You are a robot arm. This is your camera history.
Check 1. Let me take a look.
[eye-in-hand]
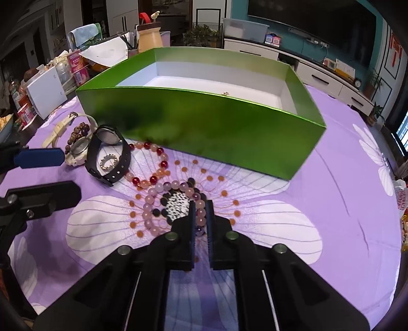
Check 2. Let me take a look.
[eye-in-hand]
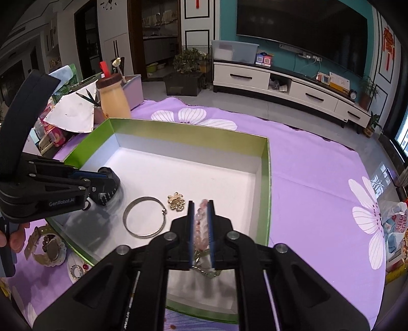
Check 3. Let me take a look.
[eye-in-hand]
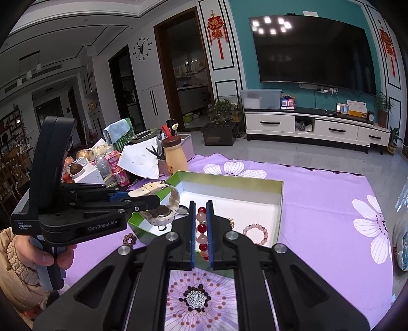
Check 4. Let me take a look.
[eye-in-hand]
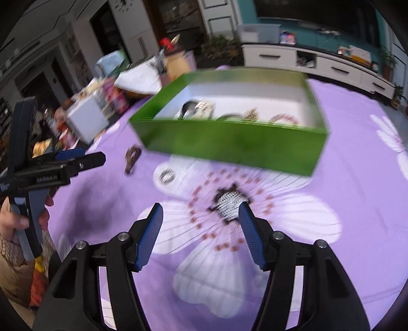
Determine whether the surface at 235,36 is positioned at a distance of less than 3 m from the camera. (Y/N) Y.
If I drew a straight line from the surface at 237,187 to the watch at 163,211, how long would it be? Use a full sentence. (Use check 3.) The actual distance between the surface at 237,187 and the watch at 163,211 is close to 0.208 m.
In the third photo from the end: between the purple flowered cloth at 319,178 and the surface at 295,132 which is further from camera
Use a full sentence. Looking at the purple flowered cloth at 319,178 and the surface at 295,132, the one further back is the surface at 295,132.
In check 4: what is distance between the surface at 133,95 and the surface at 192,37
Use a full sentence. The real-world distance between the surface at 133,95 and the surface at 192,37 is approximately 3.541 m.
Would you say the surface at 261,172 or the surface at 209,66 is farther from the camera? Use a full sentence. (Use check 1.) Looking at the surface at 261,172 and the surface at 209,66, the one further back is the surface at 209,66.
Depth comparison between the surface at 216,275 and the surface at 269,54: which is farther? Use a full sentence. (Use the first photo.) Checking the surface at 216,275 against the surface at 269,54, the farther from the camera turns out to be the surface at 269,54.
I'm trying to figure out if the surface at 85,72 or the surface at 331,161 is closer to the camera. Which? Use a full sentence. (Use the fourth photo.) In the depth comparison of the surface at 85,72 and the surface at 331,161, the closer one is the surface at 331,161.
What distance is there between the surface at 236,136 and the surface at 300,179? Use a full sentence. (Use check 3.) The surface at 236,136 and the surface at 300,179 sit about 1.646 m from each other.
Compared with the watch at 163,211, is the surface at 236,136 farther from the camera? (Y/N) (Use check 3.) Y.
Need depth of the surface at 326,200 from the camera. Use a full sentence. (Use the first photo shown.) From where the picture was taken, the surface at 326,200 is about 0.133 m away.
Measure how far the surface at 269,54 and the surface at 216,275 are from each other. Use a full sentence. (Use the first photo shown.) The direct distance between the surface at 269,54 and the surface at 216,275 works out to 1.838 m.
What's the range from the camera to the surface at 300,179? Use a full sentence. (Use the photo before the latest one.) The z-distance from the camera to the surface at 300,179 is 0.402 m.
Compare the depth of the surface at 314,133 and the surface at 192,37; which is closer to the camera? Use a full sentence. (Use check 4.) In the depth comparison of the surface at 314,133 and the surface at 192,37, the closer one is the surface at 314,133.
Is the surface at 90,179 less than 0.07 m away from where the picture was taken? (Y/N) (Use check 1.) N.
